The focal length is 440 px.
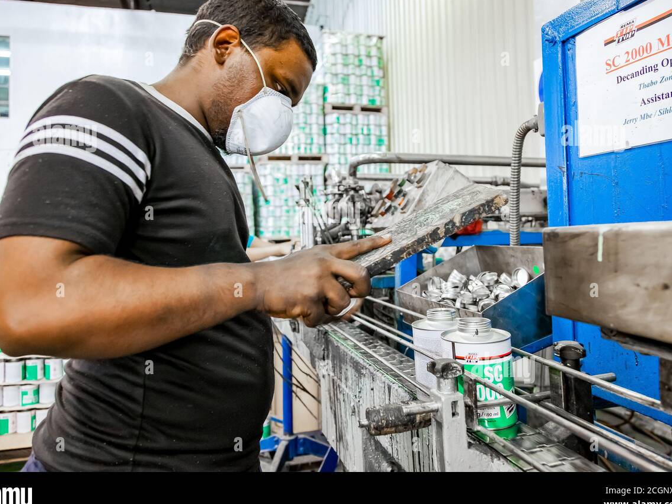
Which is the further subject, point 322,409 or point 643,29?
point 322,409

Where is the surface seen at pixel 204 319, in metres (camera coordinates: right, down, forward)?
(-0.22, 0.12, 0.74)

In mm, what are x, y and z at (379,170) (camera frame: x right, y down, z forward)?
(622, -1177, 6278)

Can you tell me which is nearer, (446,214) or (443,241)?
(446,214)

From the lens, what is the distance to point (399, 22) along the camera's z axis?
5.61 meters

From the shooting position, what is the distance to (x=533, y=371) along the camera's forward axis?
2674 mm

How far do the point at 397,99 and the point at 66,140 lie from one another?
5.73 metres

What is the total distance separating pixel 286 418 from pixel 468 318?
7.70ft

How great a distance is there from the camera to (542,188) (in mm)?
2622

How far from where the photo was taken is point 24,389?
11.5 feet

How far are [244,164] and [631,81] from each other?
528 cm

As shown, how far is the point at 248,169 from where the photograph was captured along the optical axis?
6.00 m

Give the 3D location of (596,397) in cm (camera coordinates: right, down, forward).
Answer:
(86, 48, 147)

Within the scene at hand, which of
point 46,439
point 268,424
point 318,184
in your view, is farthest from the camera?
point 318,184

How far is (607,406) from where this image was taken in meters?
1.49

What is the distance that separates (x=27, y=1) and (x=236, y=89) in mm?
8984

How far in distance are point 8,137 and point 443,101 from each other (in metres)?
6.96

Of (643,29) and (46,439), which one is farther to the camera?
(643,29)

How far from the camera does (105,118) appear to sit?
74 centimetres

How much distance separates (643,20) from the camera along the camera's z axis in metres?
1.23

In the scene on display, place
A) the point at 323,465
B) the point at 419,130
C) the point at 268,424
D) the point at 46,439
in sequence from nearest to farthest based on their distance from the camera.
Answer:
the point at 46,439, the point at 323,465, the point at 268,424, the point at 419,130

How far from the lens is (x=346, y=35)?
5816 millimetres

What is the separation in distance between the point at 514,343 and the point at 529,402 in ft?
2.03
